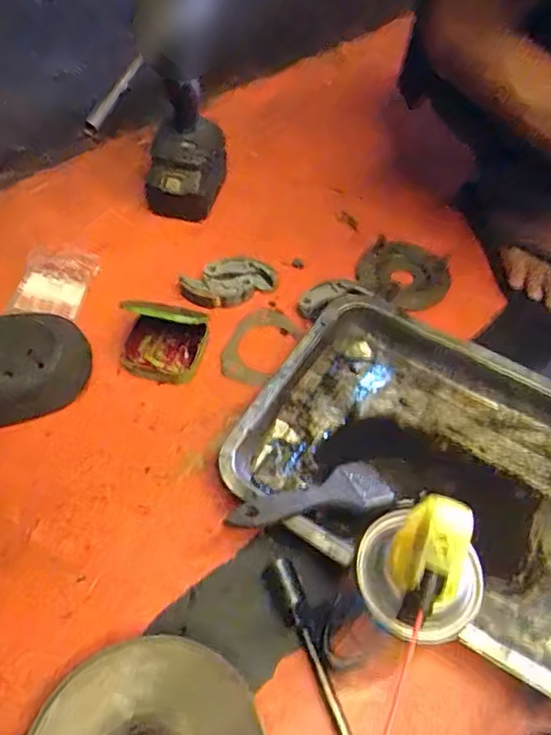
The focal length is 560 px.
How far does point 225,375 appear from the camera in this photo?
1.914ft

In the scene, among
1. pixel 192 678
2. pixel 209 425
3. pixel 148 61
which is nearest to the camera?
pixel 192 678

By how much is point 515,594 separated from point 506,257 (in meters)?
0.359

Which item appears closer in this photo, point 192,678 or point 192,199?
point 192,678

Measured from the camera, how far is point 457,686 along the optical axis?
40.7 cm

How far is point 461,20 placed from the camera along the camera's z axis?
50.4 centimetres

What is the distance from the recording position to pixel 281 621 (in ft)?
1.421

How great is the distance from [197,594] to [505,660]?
235mm

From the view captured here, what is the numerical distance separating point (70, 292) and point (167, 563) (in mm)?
322

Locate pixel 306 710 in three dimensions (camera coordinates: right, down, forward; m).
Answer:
(0.023, 0.249, 0.405)

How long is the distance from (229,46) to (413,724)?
33.73 inches

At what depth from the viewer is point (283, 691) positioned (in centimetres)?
41.3

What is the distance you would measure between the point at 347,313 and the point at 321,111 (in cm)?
56.5

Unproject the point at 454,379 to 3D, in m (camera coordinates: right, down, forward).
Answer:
(0.182, 0.012, 0.565)

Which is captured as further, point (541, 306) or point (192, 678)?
point (541, 306)

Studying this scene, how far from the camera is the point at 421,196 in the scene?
36.22 inches

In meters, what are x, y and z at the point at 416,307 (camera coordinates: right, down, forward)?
(0.167, -0.071, 0.660)

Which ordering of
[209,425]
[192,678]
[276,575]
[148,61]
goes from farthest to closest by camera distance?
[148,61] > [209,425] > [276,575] > [192,678]

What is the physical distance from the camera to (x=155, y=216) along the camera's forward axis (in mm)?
722

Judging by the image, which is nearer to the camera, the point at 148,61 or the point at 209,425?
the point at 209,425

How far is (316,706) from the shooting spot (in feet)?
1.328

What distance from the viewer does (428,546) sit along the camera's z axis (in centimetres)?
23.7

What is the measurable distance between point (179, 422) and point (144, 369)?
71 millimetres
